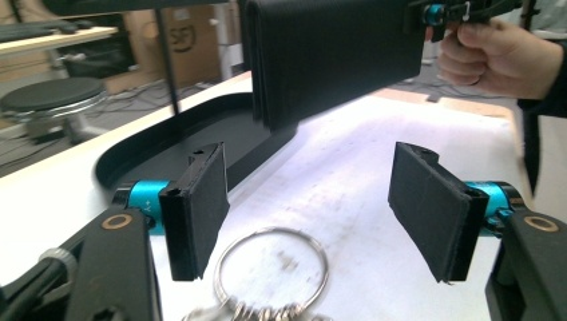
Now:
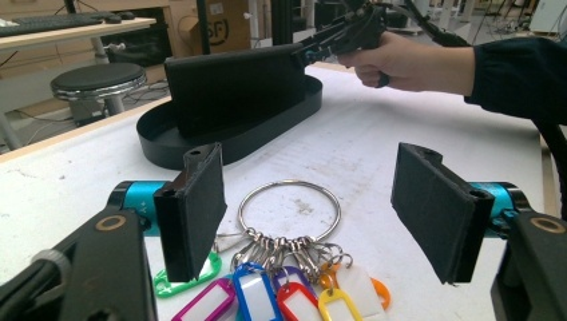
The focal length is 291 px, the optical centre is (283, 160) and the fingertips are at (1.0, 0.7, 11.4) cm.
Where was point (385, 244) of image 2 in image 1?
[379, 304]
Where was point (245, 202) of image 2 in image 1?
[222, 261]
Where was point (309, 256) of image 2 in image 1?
out of view
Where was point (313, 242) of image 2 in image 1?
[302, 312]
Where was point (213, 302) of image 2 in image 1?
out of view
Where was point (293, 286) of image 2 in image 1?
out of view
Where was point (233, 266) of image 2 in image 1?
out of view
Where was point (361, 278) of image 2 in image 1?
out of view
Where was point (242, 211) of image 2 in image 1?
[220, 274]
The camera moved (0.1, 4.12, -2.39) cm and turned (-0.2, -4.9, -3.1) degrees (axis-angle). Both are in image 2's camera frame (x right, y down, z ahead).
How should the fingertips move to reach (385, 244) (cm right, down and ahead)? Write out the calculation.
Same point in image 1: (379, 304)
Lens distortion: small
Corrected for the turn = (379, 304) rotated by (0.2, 4.9, 3.1) degrees = (399, 313)
Disparity in y = 313 − 244 = 69 px
Pixels from centre = 313 − 160 = 153 px
Depth = (focal length × move down − pixels from centre × move ahead) ÷ disparity = (291 × 4.12 − 153 × (-2.39)) ÷ 69 = (1198.92 − (-365.67)) ÷ 69 = 1564.59 ÷ 69 = 22.7 cm
Right of the camera = (x − centre x) × depth ÷ focal length = (385 − 283) × 22.7 ÷ 291 = 8.0 cm
Down from the camera = (y − centre y) × depth ÷ focal length = (244 − 160) × 22.7 ÷ 291 = 6.6 cm
From the fingertips = (right, down, depth) − fingertips = (8.0, 6.6, 22.7) − (1.0, 0.7, 11.4) = (7.0, 5.9, 11.3) cm
Between the fingers? no
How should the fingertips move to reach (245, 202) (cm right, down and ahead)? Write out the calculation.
Same point in image 1: (222, 261)
Lens distortion: small
Corrected for the turn = (222, 261) rotated by (0.2, 4.9, 3.1) degrees = (242, 256)
Disparity in y = 256 − 202 = 54 px
Pixels from centre = 256 − 160 = 96 px
Depth = (focal length × move down − pixels from centre × move ahead) ÷ disparity = (291 × 4.12 − 96 × (-2.39)) ÷ 54 = (1198.92 − (-229.44)) ÷ 54 = 1428.36 ÷ 54 = 26.5 cm
Right of the camera = (x − centre x) × depth ÷ focal length = (245 − 283) × 26.5 ÷ 291 = -3.5 cm
Down from the camera = (y − centre y) × depth ÷ focal length = (202 − 160) × 26.5 ÷ 291 = 3.8 cm
From the fingertips = (right, down, depth) − fingertips = (-3.5, 3.8, 26.5) − (1.0, 0.7, 11.4) = (-4.5, 3.1, 15.1) cm
Between the fingers? no
